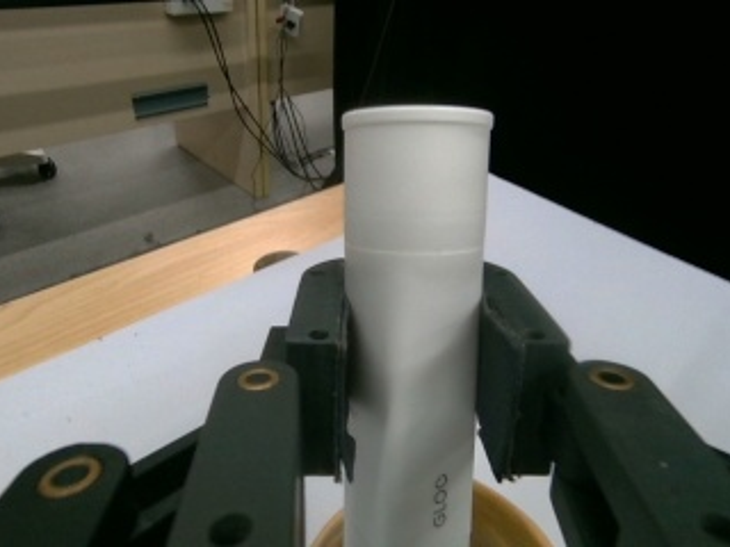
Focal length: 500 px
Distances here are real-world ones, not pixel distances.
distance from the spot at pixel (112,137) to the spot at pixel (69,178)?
approx. 1.2ft
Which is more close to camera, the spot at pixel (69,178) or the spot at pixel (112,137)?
the spot at pixel (69,178)
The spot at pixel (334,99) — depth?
approx. 4.7ft
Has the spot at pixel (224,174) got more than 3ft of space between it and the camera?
yes
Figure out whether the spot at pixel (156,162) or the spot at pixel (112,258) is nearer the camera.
the spot at pixel (112,258)
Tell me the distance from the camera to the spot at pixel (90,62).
approx. 3.7ft
